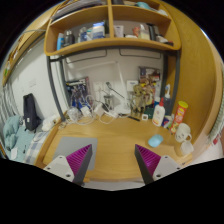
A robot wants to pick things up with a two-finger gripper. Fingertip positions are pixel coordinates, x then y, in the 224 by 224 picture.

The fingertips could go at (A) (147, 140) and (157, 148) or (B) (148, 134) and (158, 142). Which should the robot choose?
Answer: A

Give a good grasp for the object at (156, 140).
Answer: [[151, 137], [160, 144]]

